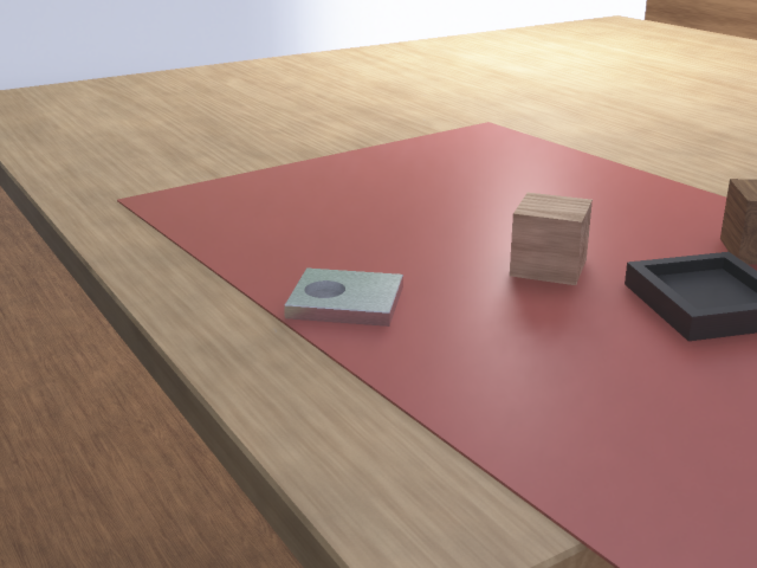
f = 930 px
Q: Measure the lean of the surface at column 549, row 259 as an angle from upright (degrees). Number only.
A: 0
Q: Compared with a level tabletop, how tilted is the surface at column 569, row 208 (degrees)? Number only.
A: 0
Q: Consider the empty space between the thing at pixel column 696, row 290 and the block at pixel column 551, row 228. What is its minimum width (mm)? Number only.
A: 28
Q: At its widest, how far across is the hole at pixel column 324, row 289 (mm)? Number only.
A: 25
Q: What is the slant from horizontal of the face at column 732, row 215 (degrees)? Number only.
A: 90
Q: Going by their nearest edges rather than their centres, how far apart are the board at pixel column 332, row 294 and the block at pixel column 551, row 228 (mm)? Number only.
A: 70
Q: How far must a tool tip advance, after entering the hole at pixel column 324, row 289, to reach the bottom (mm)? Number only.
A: 6
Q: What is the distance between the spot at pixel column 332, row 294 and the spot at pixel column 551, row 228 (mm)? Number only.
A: 141
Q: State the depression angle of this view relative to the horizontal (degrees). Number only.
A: 25
